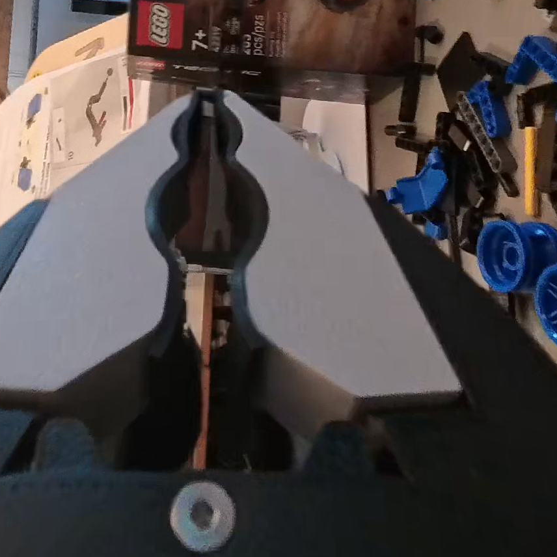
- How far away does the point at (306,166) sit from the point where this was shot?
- Approximately 10.2 cm.
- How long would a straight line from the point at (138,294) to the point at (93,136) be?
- Approximately 41.2 cm.
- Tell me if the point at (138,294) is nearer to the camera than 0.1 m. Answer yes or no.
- Yes.
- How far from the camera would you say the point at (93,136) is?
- Approximately 44.0 cm.
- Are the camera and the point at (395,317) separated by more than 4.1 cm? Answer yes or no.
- Yes.
